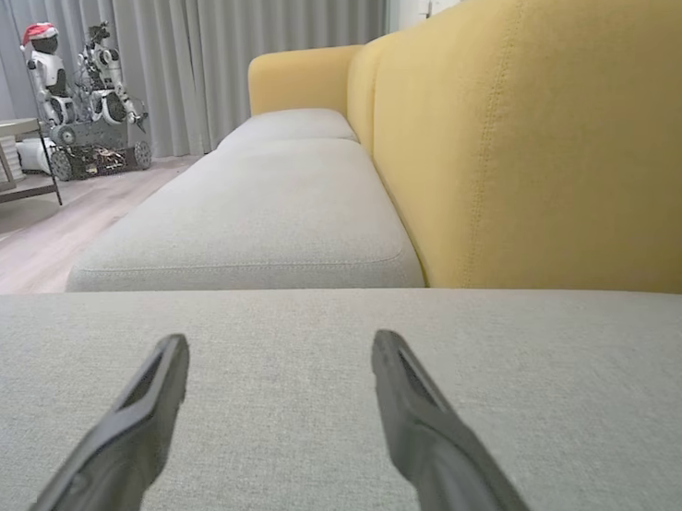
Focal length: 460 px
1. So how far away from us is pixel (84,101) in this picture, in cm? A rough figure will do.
Roughly 325 cm
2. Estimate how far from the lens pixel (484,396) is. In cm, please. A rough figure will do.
Roughly 31 cm
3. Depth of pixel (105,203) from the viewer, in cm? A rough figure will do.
Roughly 242 cm
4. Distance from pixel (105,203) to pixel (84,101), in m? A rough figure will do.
Roughly 1.32 m
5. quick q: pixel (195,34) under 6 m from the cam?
Yes
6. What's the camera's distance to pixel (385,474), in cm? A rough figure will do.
Roughly 24 cm
